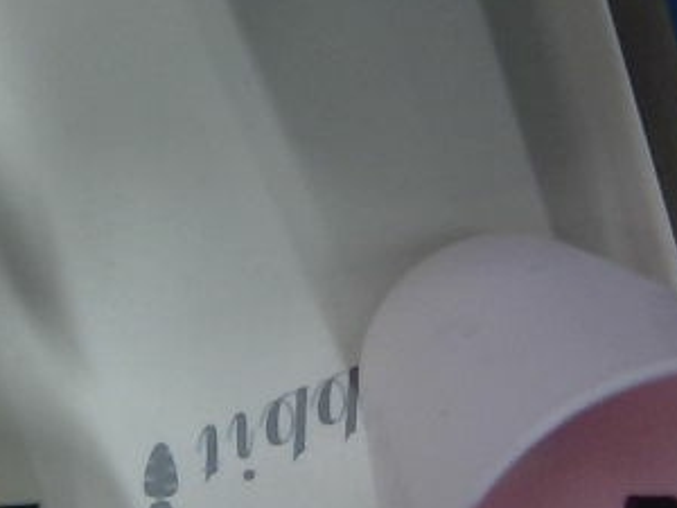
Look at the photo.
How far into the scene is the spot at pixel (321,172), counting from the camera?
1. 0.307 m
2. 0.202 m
2. 0.202 m

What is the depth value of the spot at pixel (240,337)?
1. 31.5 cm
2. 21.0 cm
2. 21.0 cm

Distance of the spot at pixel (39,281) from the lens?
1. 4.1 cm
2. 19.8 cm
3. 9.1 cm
2. 19.8 cm

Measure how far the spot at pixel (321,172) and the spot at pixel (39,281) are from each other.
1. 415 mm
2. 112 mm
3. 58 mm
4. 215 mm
3. 58 mm

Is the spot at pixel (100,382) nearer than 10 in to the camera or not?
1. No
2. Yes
2. Yes

